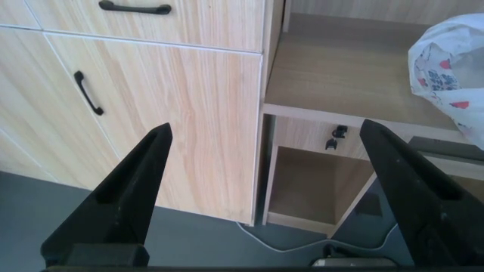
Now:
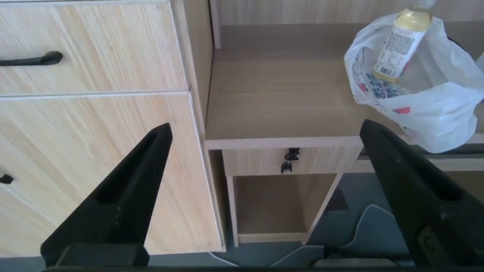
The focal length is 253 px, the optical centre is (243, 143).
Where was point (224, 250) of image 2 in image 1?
[252, 224]
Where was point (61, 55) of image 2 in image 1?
[170, 8]
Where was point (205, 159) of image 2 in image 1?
[259, 123]
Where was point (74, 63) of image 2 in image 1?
[178, 17]
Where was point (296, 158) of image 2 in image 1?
[343, 136]
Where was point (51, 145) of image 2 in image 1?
[139, 87]
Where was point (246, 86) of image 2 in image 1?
[307, 66]
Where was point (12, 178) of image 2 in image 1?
[103, 111]
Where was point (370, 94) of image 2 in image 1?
[429, 88]
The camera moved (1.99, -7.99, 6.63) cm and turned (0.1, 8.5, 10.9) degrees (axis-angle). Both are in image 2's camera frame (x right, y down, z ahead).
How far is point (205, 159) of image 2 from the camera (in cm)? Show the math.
In image 1: (259, 123)
Lens distortion: small
Without the rotation = (259, 123) rotated by (-0.1, -8.5, -10.9) degrees = (218, 124)
Shift in y = 124 - 159 = -35 px
Pixels from centre = 124 - 143 = -19 px
Depth = (focal length * move down - pixels from centre * move ahead) / shift = (253 * (-7.99) - (-19) * 6.63) / (-35) = (-2021.47 - (-125.97)) / (-35) = -1895.5 / (-35) = 54.2 cm
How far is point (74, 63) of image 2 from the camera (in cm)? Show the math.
In image 1: (178, 17)
Lens distortion: small
Without the rotation = (178, 17) rotated by (-0.1, -8.5, -10.9) degrees = (112, 29)
Shift in x = 112 - 74 = 38 px
Pixels from centre = 112 - 243 = -131 px
Depth = (focal length * move right - pixels from centre * move ahead) / shift = (253 * 1.99 - (-131) * 6.63) / 38 = (503.47 - (-868.53)) / 38 = 1372 / 38 = 36.1 cm
